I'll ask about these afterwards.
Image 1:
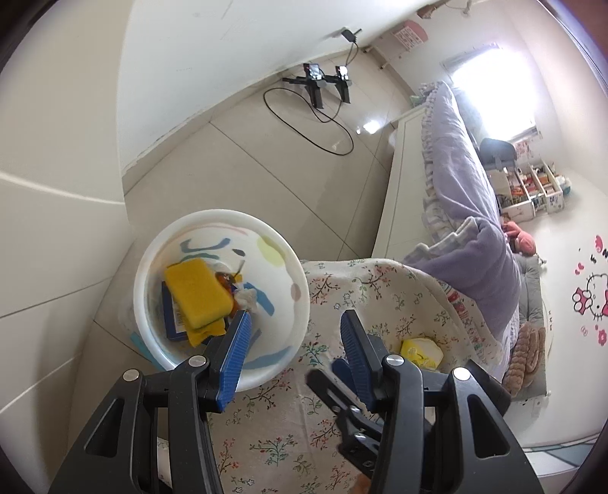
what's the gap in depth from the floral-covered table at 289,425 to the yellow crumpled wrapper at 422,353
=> 4.9 inches
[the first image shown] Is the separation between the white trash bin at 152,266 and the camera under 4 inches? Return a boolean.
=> false
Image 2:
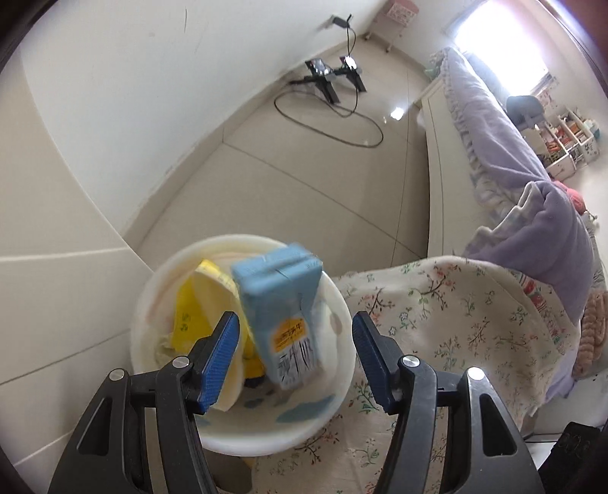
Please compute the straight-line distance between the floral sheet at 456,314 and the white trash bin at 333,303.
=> 6.8 inches
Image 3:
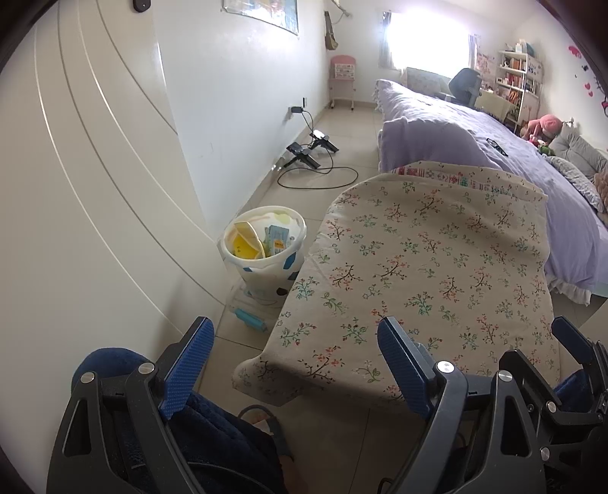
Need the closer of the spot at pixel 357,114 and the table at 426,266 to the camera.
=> the table at 426,266
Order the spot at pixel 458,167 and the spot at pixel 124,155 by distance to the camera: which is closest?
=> the spot at pixel 124,155
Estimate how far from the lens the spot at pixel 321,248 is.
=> 17.7 inches
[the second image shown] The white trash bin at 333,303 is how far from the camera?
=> 8.0 inches
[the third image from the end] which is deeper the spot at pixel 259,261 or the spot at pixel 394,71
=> the spot at pixel 394,71
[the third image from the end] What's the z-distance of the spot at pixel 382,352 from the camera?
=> 3.2 inches
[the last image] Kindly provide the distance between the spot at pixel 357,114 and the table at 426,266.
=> 104.3 inches
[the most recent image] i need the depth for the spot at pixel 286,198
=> 45.9 inches
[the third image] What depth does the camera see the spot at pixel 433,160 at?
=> 17.1 inches
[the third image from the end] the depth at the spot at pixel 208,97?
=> 18.1 inches
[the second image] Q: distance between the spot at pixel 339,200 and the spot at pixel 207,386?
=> 25.7 inches
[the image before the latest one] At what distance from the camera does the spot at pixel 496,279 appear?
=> 8.5 inches
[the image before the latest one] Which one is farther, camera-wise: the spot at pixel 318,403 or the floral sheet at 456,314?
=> the floral sheet at 456,314
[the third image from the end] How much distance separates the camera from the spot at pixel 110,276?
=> 14.4 inches
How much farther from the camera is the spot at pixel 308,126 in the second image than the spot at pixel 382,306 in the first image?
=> 15.3 inches
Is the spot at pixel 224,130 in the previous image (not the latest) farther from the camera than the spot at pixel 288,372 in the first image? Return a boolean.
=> true
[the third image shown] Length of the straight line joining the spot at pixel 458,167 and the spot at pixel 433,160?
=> 2.6 inches
